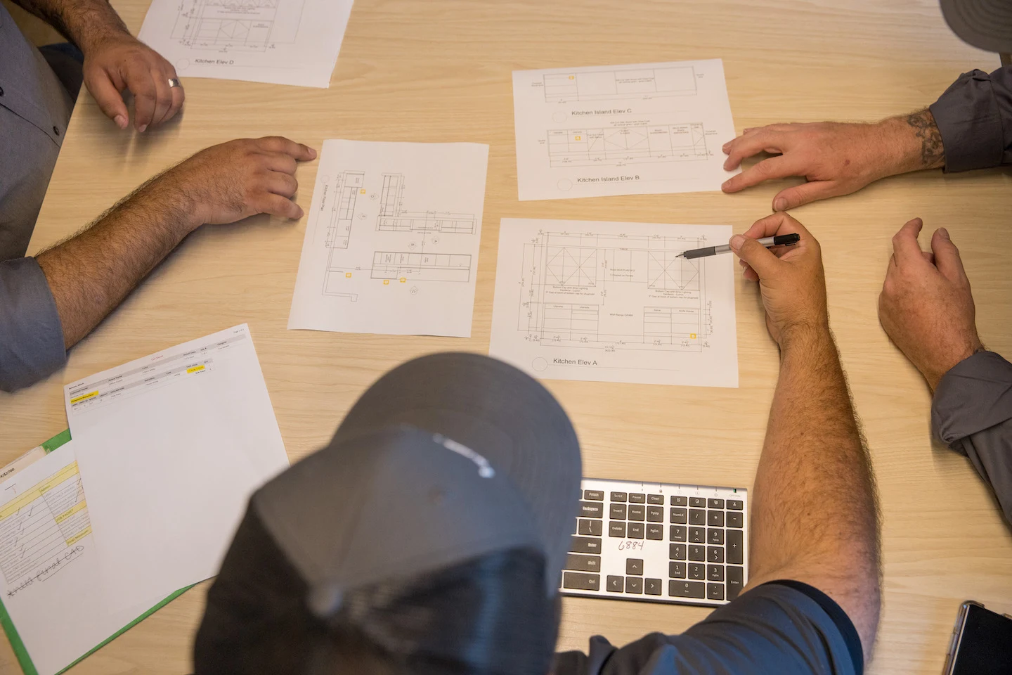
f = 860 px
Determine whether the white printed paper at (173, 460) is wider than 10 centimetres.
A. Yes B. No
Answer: A. Yes
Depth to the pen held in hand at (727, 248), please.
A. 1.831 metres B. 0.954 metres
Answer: B. 0.954 metres
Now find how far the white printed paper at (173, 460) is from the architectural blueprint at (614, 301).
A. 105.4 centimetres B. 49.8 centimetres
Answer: B. 49.8 centimetres
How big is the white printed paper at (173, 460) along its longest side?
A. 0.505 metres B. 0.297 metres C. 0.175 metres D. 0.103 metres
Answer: B. 0.297 metres
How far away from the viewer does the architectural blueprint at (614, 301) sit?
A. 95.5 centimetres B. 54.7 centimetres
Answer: A. 95.5 centimetres
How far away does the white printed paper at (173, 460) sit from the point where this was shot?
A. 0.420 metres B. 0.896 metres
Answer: B. 0.896 metres
